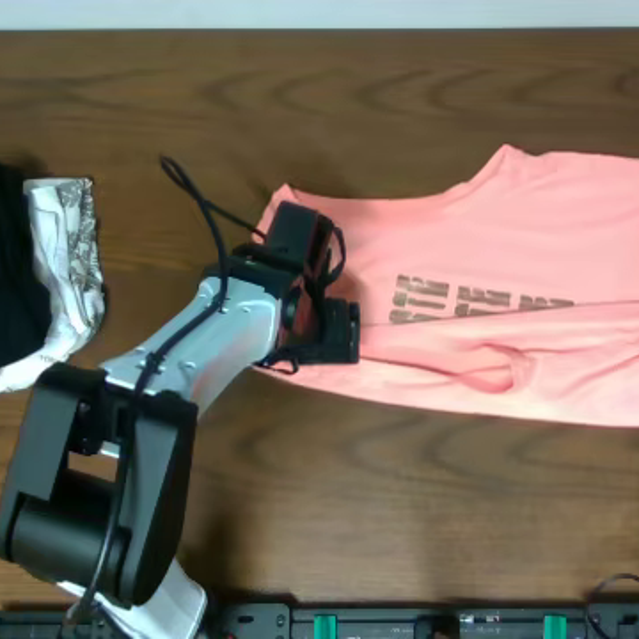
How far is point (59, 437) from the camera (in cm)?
46.3
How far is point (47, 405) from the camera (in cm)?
46.5
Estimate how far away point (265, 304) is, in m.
0.62
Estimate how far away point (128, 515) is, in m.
0.46
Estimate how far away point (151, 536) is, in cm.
46.1
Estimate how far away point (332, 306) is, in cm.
83.4
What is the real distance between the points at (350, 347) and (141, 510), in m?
0.41
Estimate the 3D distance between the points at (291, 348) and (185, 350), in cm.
26.0
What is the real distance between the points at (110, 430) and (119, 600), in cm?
10.1
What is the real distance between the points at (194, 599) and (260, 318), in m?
0.25
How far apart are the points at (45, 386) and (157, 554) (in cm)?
11.9
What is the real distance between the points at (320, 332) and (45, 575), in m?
0.38
